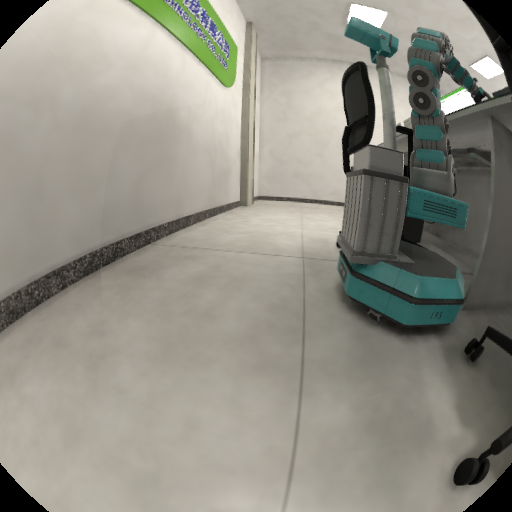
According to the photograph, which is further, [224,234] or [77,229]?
[224,234]

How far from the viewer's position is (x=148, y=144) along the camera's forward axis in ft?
3.023

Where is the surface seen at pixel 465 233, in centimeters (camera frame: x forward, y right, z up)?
(86.3, 153.7, 16.5)

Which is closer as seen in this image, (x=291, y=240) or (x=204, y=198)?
(x=291, y=240)

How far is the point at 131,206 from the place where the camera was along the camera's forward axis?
0.905 m

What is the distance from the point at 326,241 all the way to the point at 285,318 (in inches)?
32.77

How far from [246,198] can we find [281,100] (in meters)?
2.538

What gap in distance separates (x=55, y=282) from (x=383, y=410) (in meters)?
1.049

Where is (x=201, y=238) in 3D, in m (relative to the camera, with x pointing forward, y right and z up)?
(1.200, -0.339, 0.109)

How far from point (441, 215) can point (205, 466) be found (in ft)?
2.421

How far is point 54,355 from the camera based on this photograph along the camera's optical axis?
256 millimetres

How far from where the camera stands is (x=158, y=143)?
1.003m

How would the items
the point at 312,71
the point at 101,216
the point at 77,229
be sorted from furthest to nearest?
the point at 312,71 > the point at 101,216 > the point at 77,229

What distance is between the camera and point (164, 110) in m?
0.956

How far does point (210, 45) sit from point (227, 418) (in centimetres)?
248.2

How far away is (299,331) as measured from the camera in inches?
17.66

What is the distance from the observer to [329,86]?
2.891 m

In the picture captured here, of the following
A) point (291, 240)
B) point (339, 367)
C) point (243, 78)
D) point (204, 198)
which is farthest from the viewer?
point (243, 78)

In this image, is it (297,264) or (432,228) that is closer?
(297,264)

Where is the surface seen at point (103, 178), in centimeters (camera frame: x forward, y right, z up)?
(68.1, -70.8, 36.0)

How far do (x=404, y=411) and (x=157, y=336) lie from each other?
54.6cm

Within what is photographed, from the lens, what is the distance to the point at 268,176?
3894mm

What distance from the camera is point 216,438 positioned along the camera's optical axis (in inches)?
7.97
